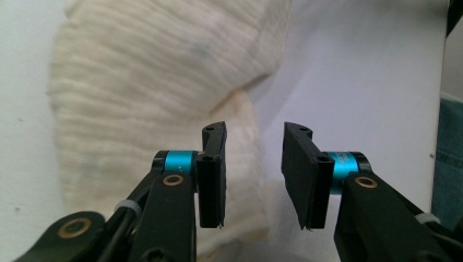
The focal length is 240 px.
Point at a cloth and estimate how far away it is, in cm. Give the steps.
Location: (158, 59)
Endpoints: (52, 107), (256, 128)
Span in the image = sqrt((256 - 52)^2 + (128 - 107)^2) = 205 px
Real span ≈ 14.6 cm
Depth = focal length * real span / span in the image = 240 * 14.6 / 205 = 17.1 cm
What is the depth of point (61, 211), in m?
0.129
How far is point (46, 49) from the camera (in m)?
0.206
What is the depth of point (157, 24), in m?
0.165
